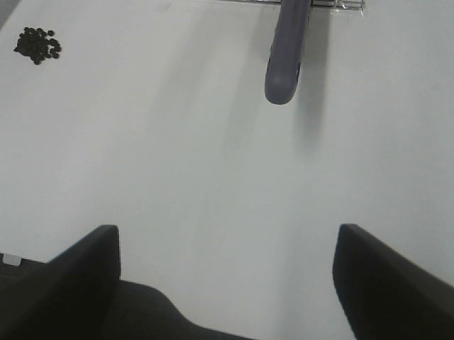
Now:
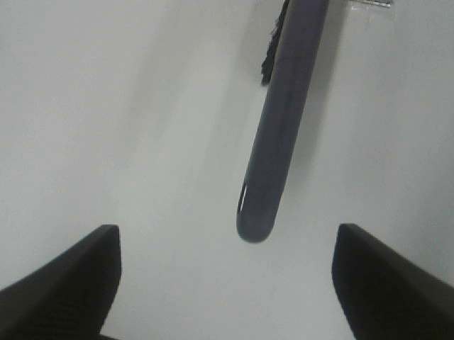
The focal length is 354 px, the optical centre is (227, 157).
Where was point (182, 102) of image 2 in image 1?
[207, 81]
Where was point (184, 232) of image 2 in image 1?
[213, 180]
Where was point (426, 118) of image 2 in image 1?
[412, 75]
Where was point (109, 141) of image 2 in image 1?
[146, 113]
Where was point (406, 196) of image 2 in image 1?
[412, 134]
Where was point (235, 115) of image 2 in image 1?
[252, 86]
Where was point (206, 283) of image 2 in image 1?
[237, 224]
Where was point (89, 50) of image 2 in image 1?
[133, 53]
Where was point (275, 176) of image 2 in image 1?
[291, 51]
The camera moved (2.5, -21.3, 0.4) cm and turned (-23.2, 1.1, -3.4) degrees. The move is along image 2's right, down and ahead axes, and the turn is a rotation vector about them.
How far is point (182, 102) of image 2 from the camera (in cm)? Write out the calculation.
In image 1: (207, 81)
Lens distortion: small
Corrected for the turn = (207, 81) rotated by (23.2, -1.1, 3.4) degrees = (206, -96)
Parallax in y = -96 − 102 = -198 px
Pixels from centre = -96 − 157 = -253 px
Depth = (focal length × move down − pixels from centre × move ahead) ÷ parallax = (354 × (-21.3) − (-253) × 0.4) ÷ (-198) = (-7540.2 − (-101.2)) ÷ (-198) = -7439 ÷ (-198) = 37.6 cm
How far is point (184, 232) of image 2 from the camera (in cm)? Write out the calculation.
In image 1: (213, 180)
Lens distortion: small
Corrected for the turn = (213, 180) rotated by (23.2, -1.1, 3.4) degrees = (208, 31)
Parallax in y = 31 − 232 = -201 px
Pixels from centre = 31 − 157 = -126 px
Depth = (focal length × move down − pixels from centre × move ahead) ÷ parallax = (354 × (-21.3) − (-126) × 0.4) ÷ (-201) = (-7540.2 − (-50.4)) ÷ (-201) = -7489.8 ÷ (-201) = 37.3 cm
